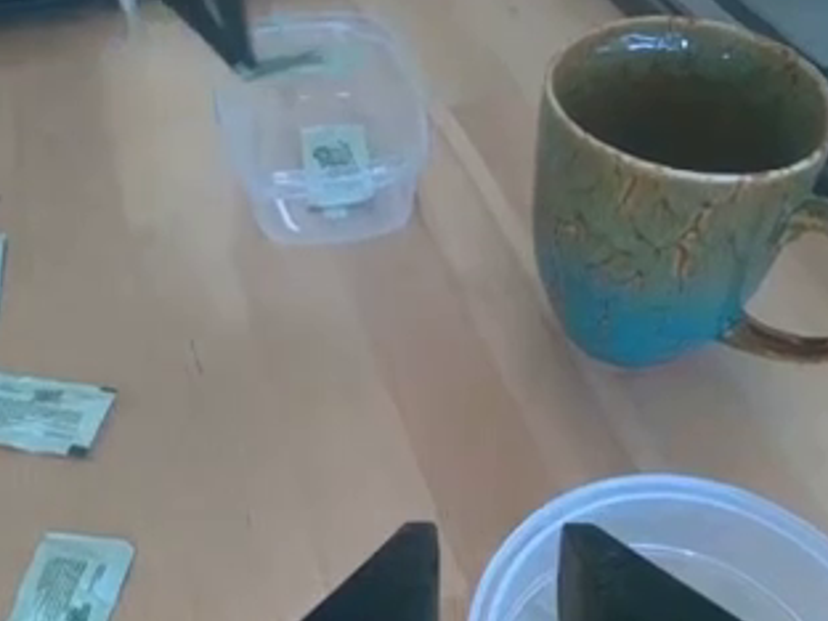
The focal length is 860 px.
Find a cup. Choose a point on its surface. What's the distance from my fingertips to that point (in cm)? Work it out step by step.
Where the fingertips would meet: pixel (495, 579), depth ~ 10.9 cm
Cup: pixel (686, 141), depth ~ 34.4 cm
Ahead = object depth - fingertip depth = 34.4 - 10.9 = 23.5 cm
Right of the fingertips ~ 9.9 cm
Down from the fingertips ~ -13.5 cm
Total distance = sqrt(ahead**2 + right**2 + down**2) = sqrt(23.5**2 + 9.9**2 + (-13.5)**2) = 28.9 cm
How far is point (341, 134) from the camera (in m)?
0.472
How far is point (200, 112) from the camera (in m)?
0.491
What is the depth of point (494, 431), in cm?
35.0
